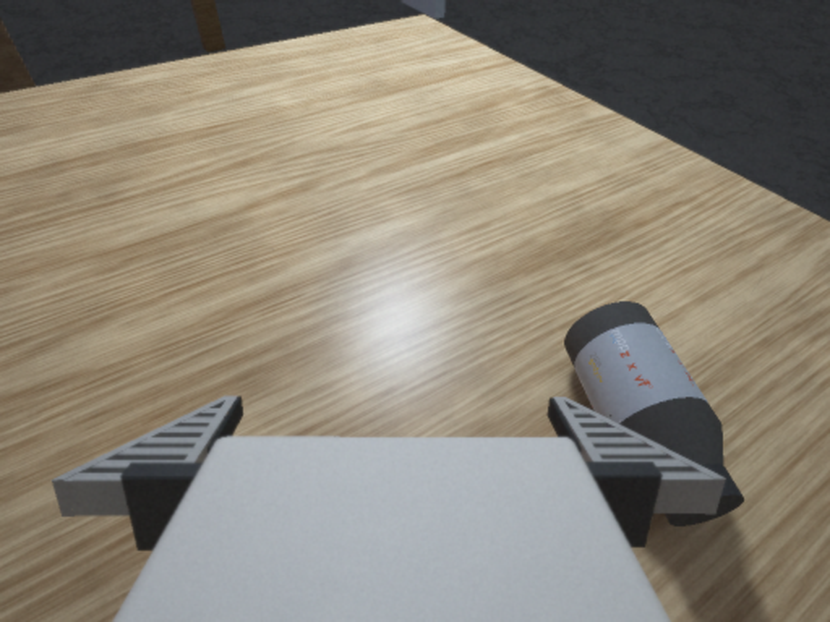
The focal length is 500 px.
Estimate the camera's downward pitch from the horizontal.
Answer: about 47°
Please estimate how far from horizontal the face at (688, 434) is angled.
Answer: about 29°
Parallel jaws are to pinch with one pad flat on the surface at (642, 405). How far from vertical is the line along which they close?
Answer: about 38°
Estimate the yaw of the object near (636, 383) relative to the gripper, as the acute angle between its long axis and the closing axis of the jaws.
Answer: about 82°
